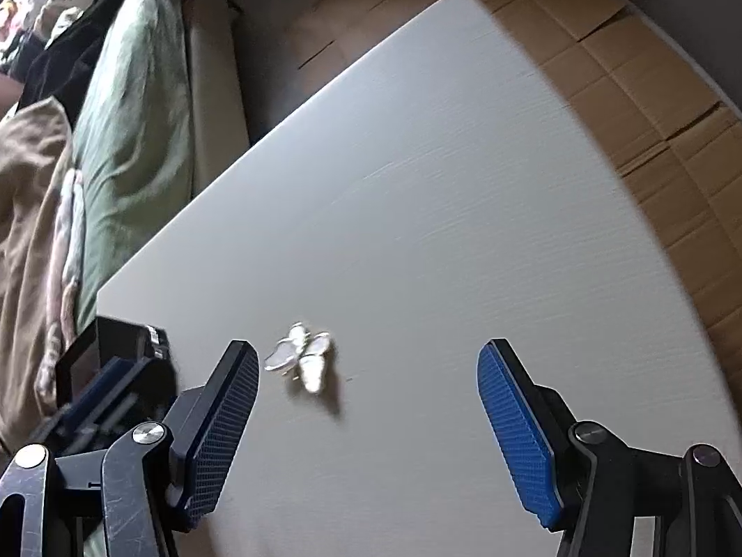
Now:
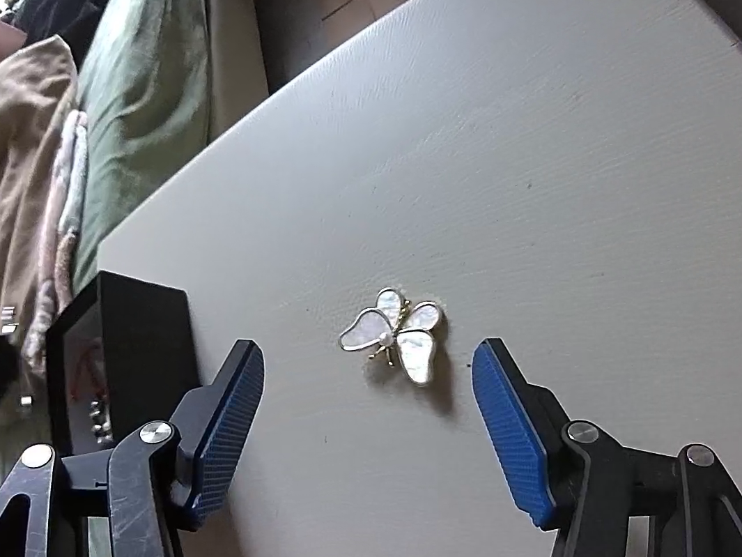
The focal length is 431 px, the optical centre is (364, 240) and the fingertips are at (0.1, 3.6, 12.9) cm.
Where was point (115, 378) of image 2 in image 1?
[112, 404]
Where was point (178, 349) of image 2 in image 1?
[162, 377]
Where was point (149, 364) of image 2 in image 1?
[137, 388]
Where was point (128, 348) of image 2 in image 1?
[122, 378]
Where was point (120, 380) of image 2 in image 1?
[115, 406]
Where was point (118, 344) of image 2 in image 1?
[115, 374]
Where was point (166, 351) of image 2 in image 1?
[151, 377]
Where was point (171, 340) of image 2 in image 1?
[156, 370]
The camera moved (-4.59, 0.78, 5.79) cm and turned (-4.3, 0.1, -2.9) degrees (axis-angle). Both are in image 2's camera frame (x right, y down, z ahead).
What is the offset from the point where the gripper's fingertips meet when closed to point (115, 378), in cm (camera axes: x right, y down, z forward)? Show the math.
Match in image 1: (112, 404)
Lens distortion: too large to triangulate
Estimated depth ≈ 17.2 cm
Right of the camera ≈ -11.8 cm
Down from the camera ≈ 6.5 cm
From the fingertips = (right, down, depth) - fingertips = (-11.8, 6.5, 17.2) - (0.1, 3.6, 12.9) = (-11.9, 2.9, 4.3) cm
Between the fingers? no
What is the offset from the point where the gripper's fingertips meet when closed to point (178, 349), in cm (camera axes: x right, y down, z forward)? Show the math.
Match in image 1: (162, 377)
Lens distortion: too large to triangulate
Estimated depth ≈ 21.4 cm
Right of the camera ≈ -10.1 cm
Down from the camera ≈ 5.9 cm
From the fingertips = (right, down, depth) - fingertips = (-10.1, 5.9, 21.4) - (0.1, 3.6, 12.9) = (-10.2, 2.3, 8.5) cm
Between the fingers? no
